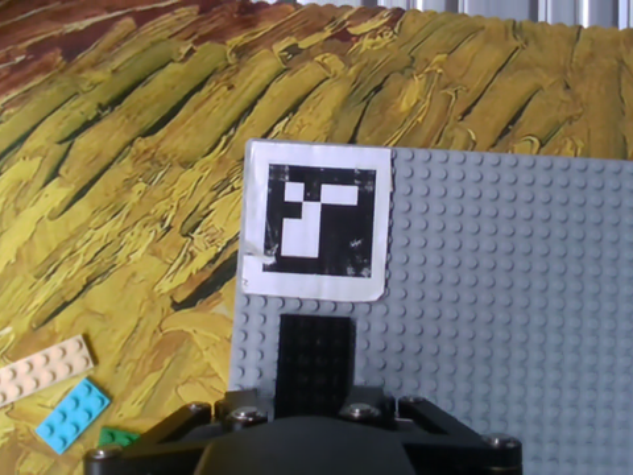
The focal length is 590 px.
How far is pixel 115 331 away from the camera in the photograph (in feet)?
0.893

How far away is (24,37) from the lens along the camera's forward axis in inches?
10.92

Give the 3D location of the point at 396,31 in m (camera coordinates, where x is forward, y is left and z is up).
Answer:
(0.281, -0.038, 0.097)

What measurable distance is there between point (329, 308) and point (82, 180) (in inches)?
5.05

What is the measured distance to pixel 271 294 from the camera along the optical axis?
0.889 feet

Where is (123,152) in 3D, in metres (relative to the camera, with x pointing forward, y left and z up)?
(0.277, 0.090, 0.040)

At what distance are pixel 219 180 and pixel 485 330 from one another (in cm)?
14.0

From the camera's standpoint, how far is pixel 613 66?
0.282 m

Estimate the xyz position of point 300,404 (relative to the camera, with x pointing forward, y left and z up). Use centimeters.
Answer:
(26.9, 0.7, -7.5)

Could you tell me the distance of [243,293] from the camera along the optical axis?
0.894ft

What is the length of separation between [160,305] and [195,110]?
92 millimetres

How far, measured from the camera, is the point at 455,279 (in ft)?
0.896

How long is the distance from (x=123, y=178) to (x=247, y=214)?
60mm

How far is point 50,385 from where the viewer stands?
270 millimetres

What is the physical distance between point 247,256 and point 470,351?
110 mm

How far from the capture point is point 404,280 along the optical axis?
27.4 centimetres

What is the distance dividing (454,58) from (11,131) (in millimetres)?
210

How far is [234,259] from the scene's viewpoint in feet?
0.903
